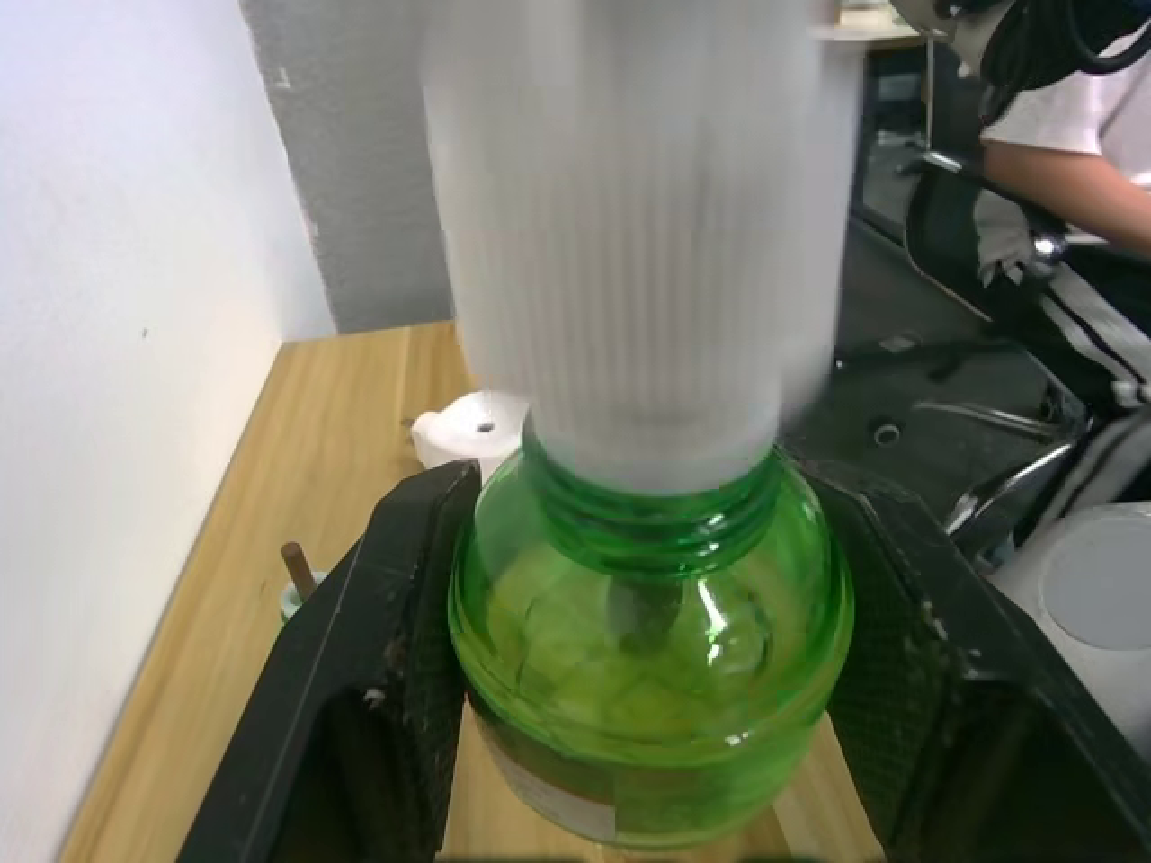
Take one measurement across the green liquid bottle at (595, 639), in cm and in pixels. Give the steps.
Real size ≈ 3.8 cm
Endpoints: (452, 627), (841, 661)
Apparent size = √((841 - 452)² + (661 - 627)²) = 390 px
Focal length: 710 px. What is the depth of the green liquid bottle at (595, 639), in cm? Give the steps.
Depth = focal length × real size / apparent size = 710 × 3.8 / 390 = 6.9 cm
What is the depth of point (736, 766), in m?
0.066
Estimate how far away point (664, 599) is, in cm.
6.3
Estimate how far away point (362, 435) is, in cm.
43.3
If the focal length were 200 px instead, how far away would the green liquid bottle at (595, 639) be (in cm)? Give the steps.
Depth = focal length × real size / apparent size = 200 × 3.8 / 390 = 1.9 cm
